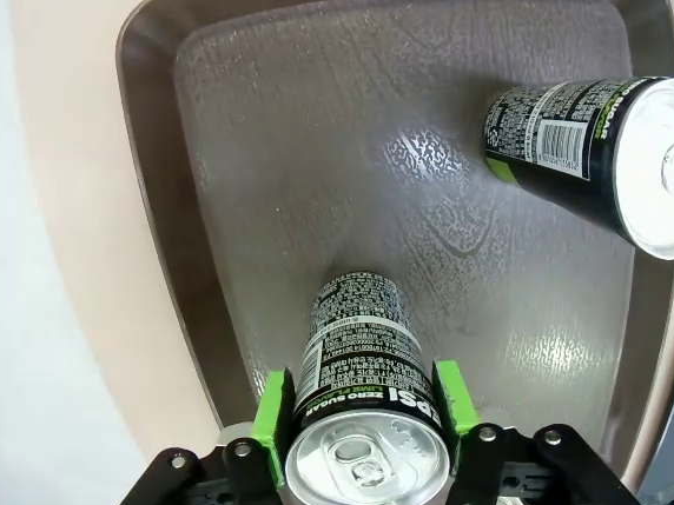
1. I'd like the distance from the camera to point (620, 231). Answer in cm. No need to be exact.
10 centimeters
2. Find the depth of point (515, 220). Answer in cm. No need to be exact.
21 centimeters
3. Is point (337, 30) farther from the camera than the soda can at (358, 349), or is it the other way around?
Point (337, 30)
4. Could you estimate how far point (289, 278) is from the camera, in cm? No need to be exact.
23 centimeters
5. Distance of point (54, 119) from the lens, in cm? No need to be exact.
20 centimeters
